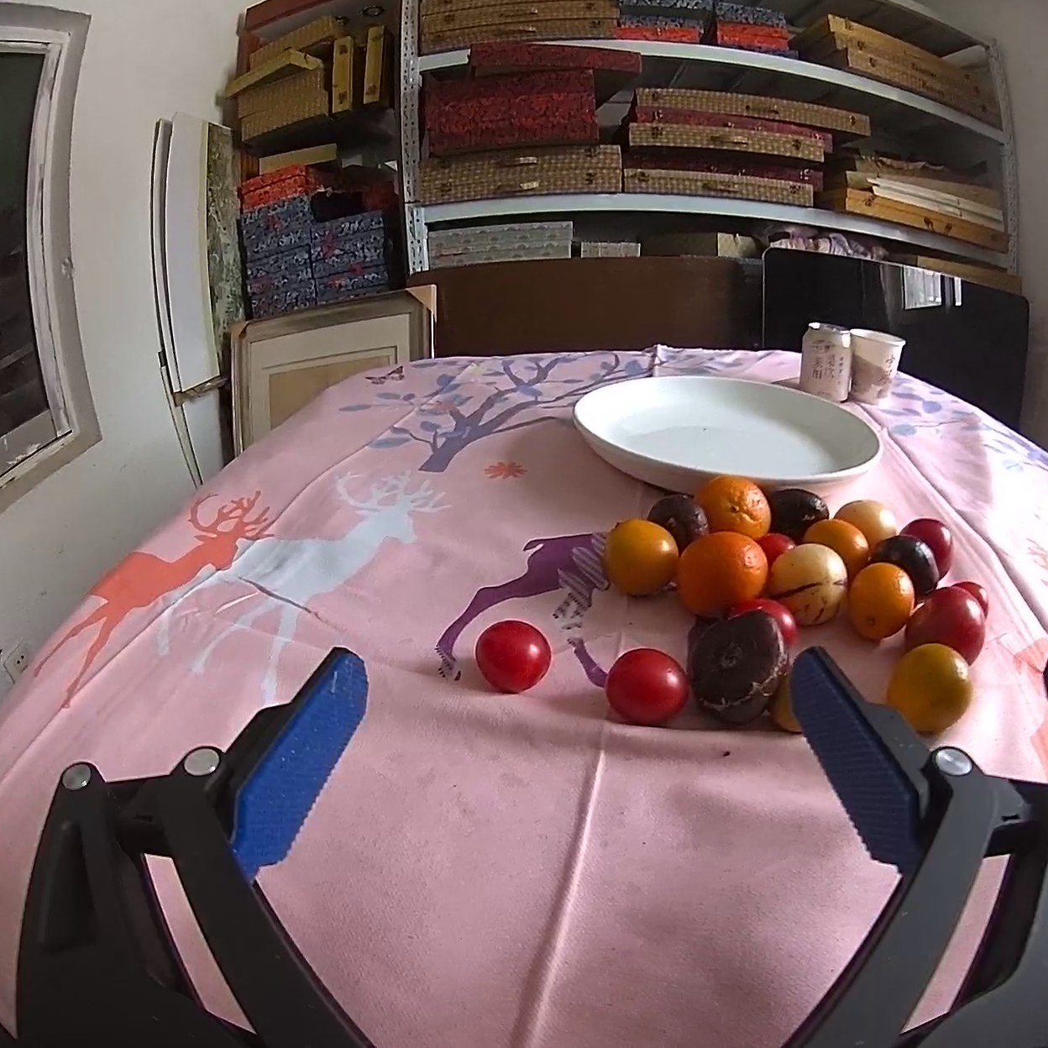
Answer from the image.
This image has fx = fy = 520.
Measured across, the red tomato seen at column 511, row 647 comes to 2.9 cm.
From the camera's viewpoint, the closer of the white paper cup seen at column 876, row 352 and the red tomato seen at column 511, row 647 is the red tomato.
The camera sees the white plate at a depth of 45.1 cm.
